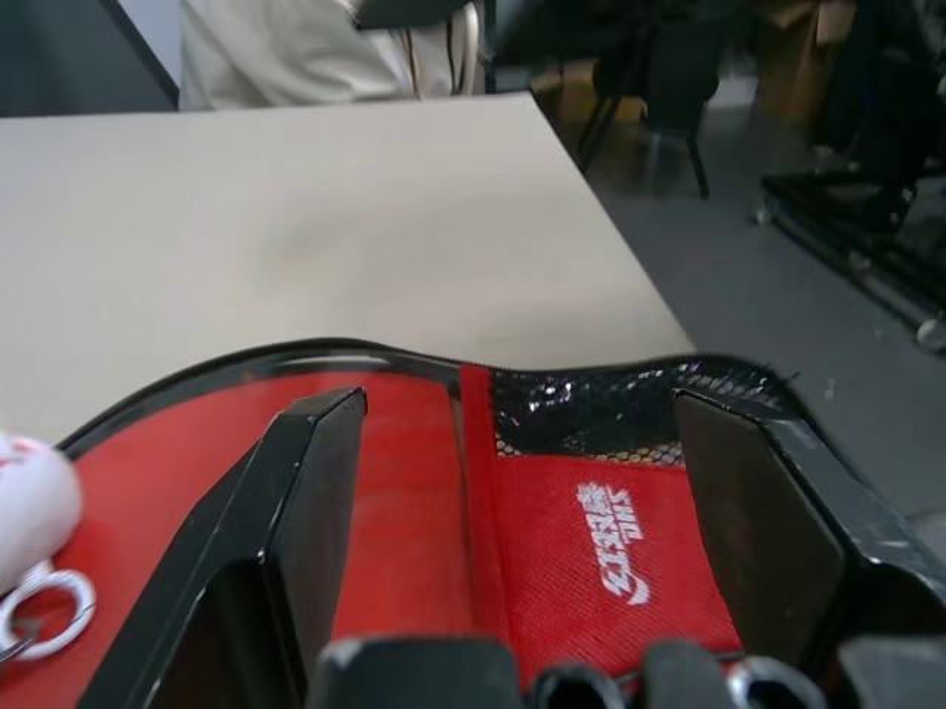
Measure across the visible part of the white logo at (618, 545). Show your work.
Real size: about 3.7 cm
Endpoints: (600, 485), (636, 605)
Size in the image = sqrt((636 - 600)^2 + (605 - 485)^2) = 125 px
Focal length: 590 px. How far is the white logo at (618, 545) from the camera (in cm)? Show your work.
Distance from the camera = focal length * real size / size in the image = 590 * 3.7 / 125 = 17.5 cm
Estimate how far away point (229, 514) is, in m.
0.063
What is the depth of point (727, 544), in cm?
8.2
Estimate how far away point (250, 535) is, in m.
0.061
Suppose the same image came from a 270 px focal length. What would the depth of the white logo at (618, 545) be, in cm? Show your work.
Distance from the camera = focal length * real size / size in the image = 270 * 3.7 / 125 = 8.0 cm
